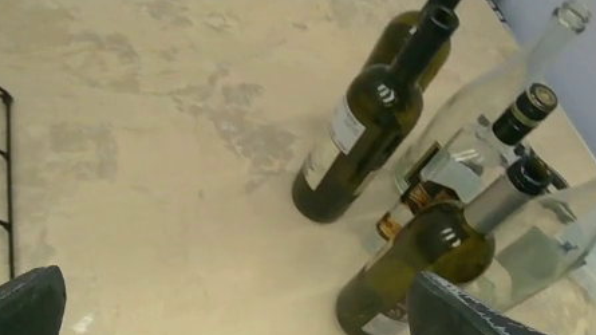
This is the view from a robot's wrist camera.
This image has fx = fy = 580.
the label at (387, 322) horizontal side vs hand = Right.
tool tip to the label at (387, 322) along axis = 7.6 inches.
the wine bottle at (458, 168) left-right relation to gripper = Right.
